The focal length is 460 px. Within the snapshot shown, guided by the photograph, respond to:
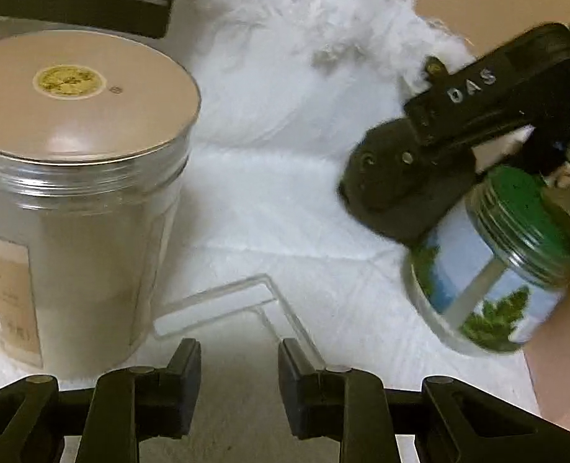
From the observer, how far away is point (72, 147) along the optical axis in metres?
0.089

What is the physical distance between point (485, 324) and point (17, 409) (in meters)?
0.198

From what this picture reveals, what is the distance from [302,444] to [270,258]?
0.310 feet

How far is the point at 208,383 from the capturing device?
0.551ft

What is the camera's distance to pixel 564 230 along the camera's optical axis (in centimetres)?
19.6

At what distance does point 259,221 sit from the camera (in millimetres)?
243

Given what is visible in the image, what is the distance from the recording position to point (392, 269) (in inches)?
10.09

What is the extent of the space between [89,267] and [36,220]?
0.022 metres

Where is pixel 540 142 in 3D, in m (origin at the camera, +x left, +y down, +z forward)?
(-0.135, -0.047, 0.215)

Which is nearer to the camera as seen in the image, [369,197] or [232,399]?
[232,399]

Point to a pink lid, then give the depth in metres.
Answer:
(66,117), 0.095 metres

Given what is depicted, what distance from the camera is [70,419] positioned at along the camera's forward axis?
8.5cm

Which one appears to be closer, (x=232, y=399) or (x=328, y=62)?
(x=232, y=399)

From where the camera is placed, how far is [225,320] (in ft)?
0.631

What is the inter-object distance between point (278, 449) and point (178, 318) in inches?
2.61

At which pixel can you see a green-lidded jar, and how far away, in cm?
(490, 262), 19.7 cm

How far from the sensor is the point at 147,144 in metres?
0.099

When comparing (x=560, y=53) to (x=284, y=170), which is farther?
(x=284, y=170)

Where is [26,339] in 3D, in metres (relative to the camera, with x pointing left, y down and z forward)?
(0.081, 0.034, 0.127)

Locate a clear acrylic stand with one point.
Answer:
(230, 306)
